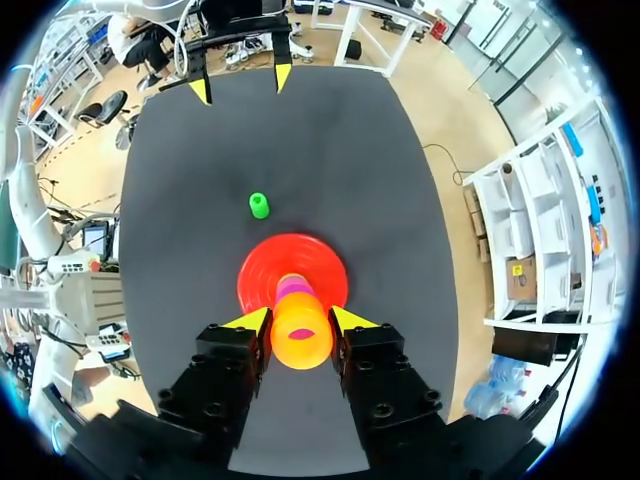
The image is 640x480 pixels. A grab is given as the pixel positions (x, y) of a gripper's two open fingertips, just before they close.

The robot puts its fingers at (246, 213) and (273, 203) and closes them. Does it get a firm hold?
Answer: Yes

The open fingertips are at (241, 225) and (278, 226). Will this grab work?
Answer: No

